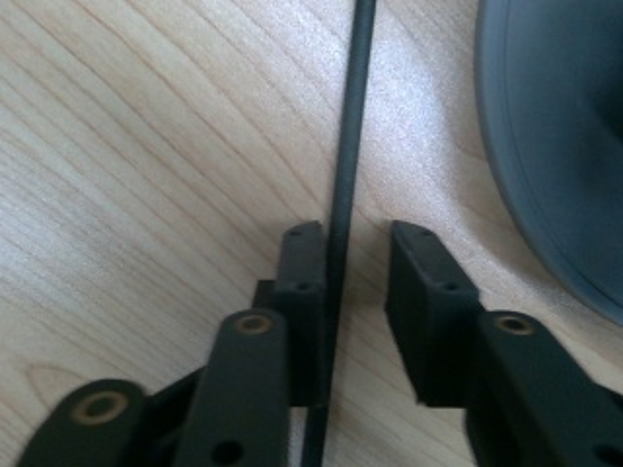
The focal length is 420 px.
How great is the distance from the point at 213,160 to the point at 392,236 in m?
0.048

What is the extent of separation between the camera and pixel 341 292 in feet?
0.368

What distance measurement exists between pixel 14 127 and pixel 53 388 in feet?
0.228

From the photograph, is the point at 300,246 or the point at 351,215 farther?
the point at 351,215

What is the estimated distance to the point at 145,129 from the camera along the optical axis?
0.106 meters

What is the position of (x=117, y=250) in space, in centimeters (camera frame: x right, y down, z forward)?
(-5.0, 0.4, 11.0)

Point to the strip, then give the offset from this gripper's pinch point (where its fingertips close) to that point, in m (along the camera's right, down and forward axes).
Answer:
(349, 117), offset (-0.001, -0.035, -0.008)

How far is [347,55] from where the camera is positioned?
0.104 metres

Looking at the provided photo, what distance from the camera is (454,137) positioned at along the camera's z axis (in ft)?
0.350

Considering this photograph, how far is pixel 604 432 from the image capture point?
0.158 feet

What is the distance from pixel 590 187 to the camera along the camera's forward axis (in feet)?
0.345

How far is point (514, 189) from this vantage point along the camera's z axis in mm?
105

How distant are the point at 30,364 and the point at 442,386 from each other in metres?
0.107

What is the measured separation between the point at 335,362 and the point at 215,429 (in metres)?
0.069

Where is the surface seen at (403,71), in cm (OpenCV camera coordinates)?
(2.3, -4.0, 10.4)

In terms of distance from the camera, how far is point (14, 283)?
112 millimetres
